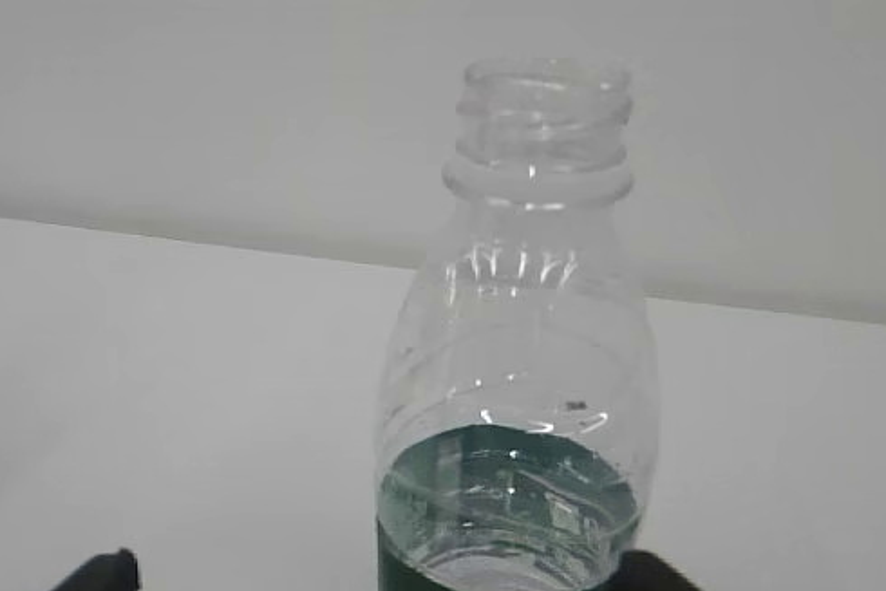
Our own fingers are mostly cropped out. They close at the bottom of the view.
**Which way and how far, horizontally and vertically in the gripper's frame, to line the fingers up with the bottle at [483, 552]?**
right 2.4 cm / down 2.6 cm

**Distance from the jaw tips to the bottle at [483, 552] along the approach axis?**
about 4.5 cm

